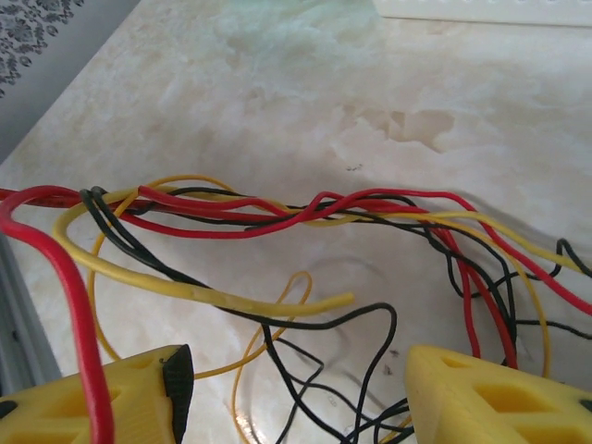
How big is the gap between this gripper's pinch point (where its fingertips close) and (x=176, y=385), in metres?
0.03

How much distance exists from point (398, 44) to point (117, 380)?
0.26 meters

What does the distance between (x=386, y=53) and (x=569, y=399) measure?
0.24m

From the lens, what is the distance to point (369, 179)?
21.6 centimetres

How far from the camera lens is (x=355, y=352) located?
6.95 inches

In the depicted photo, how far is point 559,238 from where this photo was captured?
0.16 metres

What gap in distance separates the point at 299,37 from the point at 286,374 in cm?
26.7

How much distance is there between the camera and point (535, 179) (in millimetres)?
172

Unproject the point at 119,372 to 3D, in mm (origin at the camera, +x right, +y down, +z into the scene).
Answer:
(-37, 31, 76)

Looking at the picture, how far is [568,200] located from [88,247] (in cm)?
34.6

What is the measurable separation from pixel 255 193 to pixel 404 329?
0.441ft

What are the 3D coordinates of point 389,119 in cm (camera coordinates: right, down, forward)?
(5.9, -6.7, 22.8)

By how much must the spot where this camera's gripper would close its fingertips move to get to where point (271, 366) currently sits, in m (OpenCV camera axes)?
(-0.014, 0.040, 0.100)

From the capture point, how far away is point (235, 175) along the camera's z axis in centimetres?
27.1

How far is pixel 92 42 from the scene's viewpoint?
0.56 meters

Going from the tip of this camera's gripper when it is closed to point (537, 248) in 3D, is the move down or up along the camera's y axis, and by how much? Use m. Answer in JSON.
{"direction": "up", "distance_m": 0.025}

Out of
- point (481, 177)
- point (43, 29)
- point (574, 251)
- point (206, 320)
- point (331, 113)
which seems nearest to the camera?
point (574, 251)

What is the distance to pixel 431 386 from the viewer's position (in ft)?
0.25

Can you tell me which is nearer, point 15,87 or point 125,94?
point 125,94

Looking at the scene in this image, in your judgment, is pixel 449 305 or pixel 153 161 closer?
pixel 449 305

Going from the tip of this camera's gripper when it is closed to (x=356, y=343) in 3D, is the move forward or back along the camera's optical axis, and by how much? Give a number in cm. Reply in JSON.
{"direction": "forward", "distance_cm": 8.5}

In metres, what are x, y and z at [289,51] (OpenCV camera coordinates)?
(-0.005, -0.148, 0.306)

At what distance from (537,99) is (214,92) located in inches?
10.05

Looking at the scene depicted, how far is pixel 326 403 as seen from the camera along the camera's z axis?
17.3 cm

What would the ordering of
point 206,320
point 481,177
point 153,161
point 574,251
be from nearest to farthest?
point 574,251 → point 481,177 → point 206,320 → point 153,161

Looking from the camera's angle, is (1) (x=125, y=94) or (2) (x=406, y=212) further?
(1) (x=125, y=94)

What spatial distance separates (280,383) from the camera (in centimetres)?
18.7
